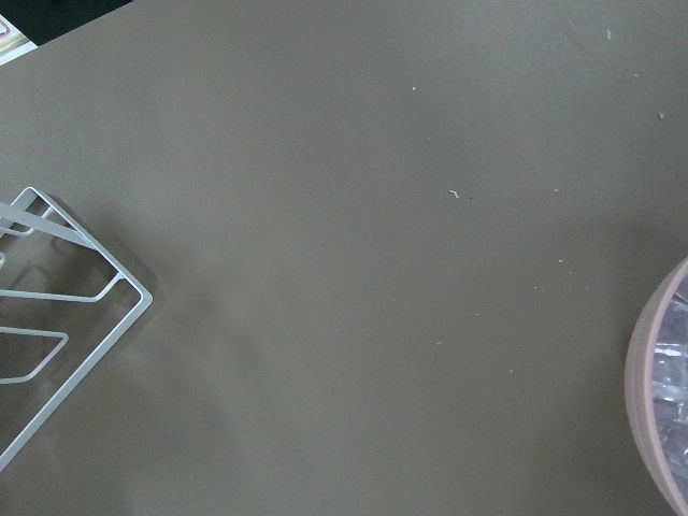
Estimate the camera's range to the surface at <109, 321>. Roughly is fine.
Approximately 36 centimeters
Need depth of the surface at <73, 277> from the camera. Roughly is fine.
Approximately 37 centimeters
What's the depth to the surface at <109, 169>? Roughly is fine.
Approximately 39 centimeters
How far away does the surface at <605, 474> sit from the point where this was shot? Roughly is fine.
Approximately 31 centimeters
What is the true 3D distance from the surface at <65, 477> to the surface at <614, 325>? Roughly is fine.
Approximately 39 centimeters
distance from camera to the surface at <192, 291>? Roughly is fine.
Approximately 36 centimeters
